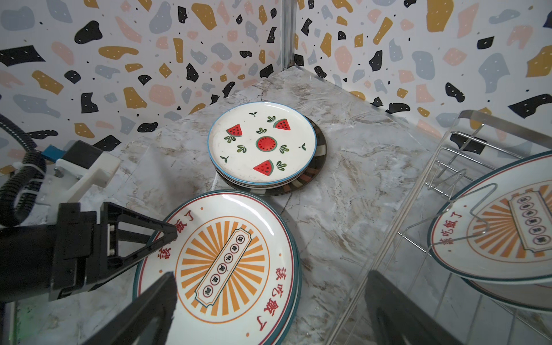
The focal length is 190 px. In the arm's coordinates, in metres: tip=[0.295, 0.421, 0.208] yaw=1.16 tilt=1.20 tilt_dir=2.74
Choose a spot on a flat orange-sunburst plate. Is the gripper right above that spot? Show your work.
Flat orange-sunburst plate: pixel (227, 262)
Going straight down, the gripper lands at: (277, 324)
Offset right in the picture: about -0.069 m
Offset up in the picture: about 0.065 m
Picture right, in the arm's axes = (cos(yaw), sin(yaw)) = (cos(1.16), sin(1.16)) = (0.399, 0.917)
Picture up, in the arm's axes = (-sin(yaw), cos(yaw)) = (-0.917, 0.399)
Move = offset right * picture right + offset up * picture up = -0.069 * (0.399, 0.917) + 0.065 * (-0.917, 0.399) = (-0.087, -0.037) m
Goal = tip + move = (0.295, 0.421) + (-0.087, -0.037) = (0.208, 0.384) m
Length of the move = sqrt((-0.087)^2 + (-0.037)^2) = 0.095 m
Lined up (within 0.02 m)? 0.095 >= 0.02, so no
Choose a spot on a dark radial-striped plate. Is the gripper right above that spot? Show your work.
Dark radial-striped plate: pixel (320, 152)
Going straight down, the gripper lands at: (277, 324)
Offset right in the picture: about 0.085 m
Offset up in the picture: about 0.243 m
Picture right, in the arm's axes = (cos(yaw), sin(yaw)) = (cos(1.16), sin(1.16)) = (0.399, 0.917)
Picture up, in the arm's axes = (-sin(yaw), cos(yaw)) = (-0.917, 0.399)
Move = offset right * picture right + offset up * picture up = 0.085 * (0.399, 0.917) + 0.243 * (-0.917, 0.399) = (-0.189, 0.175) m
Goal = tip + move = (0.295, 0.421) + (-0.189, 0.175) = (0.106, 0.596) m
Length of the move = sqrt((-0.189)^2 + 0.175^2) = 0.258 m
Lined up (within 0.02 m)? 0.258 >= 0.02, so no
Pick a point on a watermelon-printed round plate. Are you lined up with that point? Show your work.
Watermelon-printed round plate: pixel (262, 143)
Going straight down, the gripper lands at: (277, 324)
Offset right in the picture: about -0.025 m
Offset up in the picture: about 0.263 m
Picture right, in the arm's axes = (cos(yaw), sin(yaw)) = (cos(1.16), sin(1.16)) = (0.399, 0.917)
Picture up, in the arm's axes = (-sin(yaw), cos(yaw)) = (-0.917, 0.399)
Move = offset right * picture right + offset up * picture up = -0.025 * (0.399, 0.917) + 0.263 * (-0.917, 0.399) = (-0.251, 0.082) m
Goal = tip + move = (0.295, 0.421) + (-0.251, 0.082) = (0.044, 0.503) m
Length of the move = sqrt((-0.251)^2 + 0.082^2) = 0.264 m
Lined up (within 0.02 m)? 0.264 >= 0.02, so no
